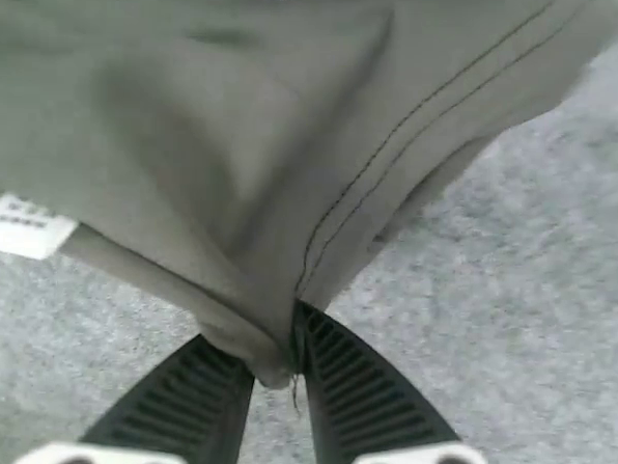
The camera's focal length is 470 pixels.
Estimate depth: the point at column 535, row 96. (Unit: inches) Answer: About 5.4 in from the camera.
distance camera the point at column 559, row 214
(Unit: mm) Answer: Close to 163 mm.
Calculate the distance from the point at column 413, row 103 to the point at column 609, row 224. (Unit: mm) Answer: Just about 85 mm.
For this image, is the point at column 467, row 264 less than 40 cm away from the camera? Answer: Yes.
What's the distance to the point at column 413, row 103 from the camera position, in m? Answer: The camera is 0.143 m from the point at column 413, row 103.
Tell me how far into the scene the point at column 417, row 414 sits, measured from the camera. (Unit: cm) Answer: Close to 8.7 cm.
